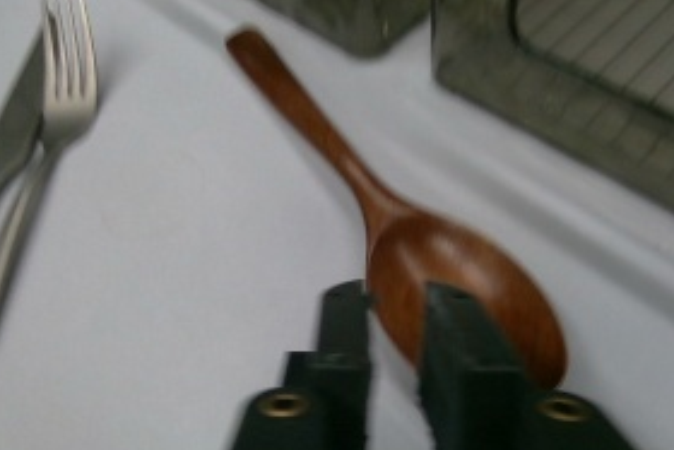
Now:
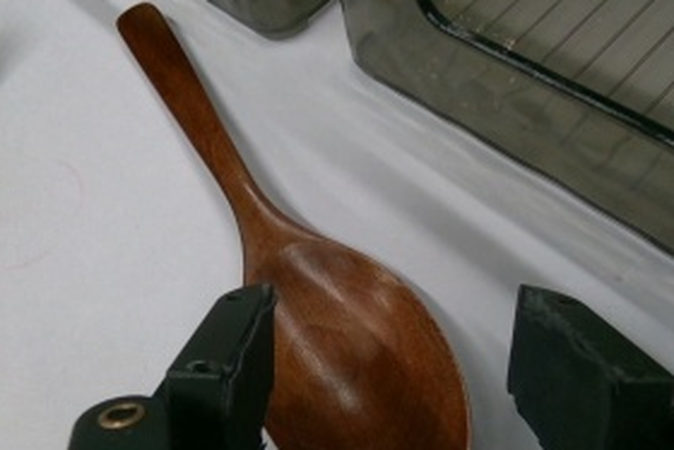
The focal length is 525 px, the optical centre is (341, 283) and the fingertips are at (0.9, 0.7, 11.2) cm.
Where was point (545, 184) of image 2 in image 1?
[596, 174]
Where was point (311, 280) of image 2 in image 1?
[425, 246]
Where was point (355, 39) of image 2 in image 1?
[436, 59]
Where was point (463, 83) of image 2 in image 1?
[530, 95]
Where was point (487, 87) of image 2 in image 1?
[551, 98]
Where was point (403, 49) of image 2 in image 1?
[478, 67]
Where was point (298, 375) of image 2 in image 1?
[417, 316]
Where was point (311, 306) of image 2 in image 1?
[426, 264]
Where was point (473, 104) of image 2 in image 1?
[538, 112]
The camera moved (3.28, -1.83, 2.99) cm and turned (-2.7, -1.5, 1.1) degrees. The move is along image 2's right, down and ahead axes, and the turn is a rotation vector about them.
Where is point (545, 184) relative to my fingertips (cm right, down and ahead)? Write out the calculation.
In image 1: (596, 174)
Lens distortion: small
Corrected for the turn = (596, 174) rotated by (2.7, 1.5, -1.1) degrees = (614, 141)
Parallax in x = 614 - 545 = 69 px
Pixels from centre = 614 - 341 = 273 px
Depth = (focal length · move right - pixels from centre · move ahead) / parallax = (525 · 3.28 - 273 · 2.99) / 69 = (1722 - 816.27) / 69 = 905.73 / 69 = 13.1 cm
Right of the camera = (x - centre x) · depth / focal length = (545 - 341) · 13.1 / 525 = 5.1 cm
Down from the camera = (y - centre y) · depth / focal length = (184 - 283) · 13.1 / 525 = -2.5 cm
Offset = (right, down, depth) - fingertips = (5.1, -2.5, 13.1) - (0.9, 0.7, 11.2) = (4.2, -3.2, 1.9) cm
Would the fingertips close on that exact spot? no
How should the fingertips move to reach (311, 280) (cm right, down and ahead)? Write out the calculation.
In image 1: (425, 246)
Lens distortion: small
Corrected for the turn = (425, 246) rotated by (2.7, 1.5, -1.1) degrees = (439, 219)
Parallax in x = 439 - 311 = 128 px
Pixels from centre = 439 - 341 = 98 px
Depth = (focal length · move right - pixels from centre · move ahead) / parallax = (525 · 3.28 - 98 · 2.99) / 128 = (1722 - 293.02) / 128 = 1428.98 / 128 = 11.2 cm
Right of the camera = (x - centre x) · depth / focal length = (311 - 341) · 11.2 / 525 = -0.6 cm
Down from the camera = (y - centre y) · depth / focal length = (280 - 283) · 11.2 / 525 = -0.1 cm
Offset = (right, down, depth) - fingertips = (-0.6, -0.1, 11.2) - (0.9, 0.7, 11.2) = (-1.5, -0.8, 0.0) cm
Would the fingertips close on that exact spot? yes
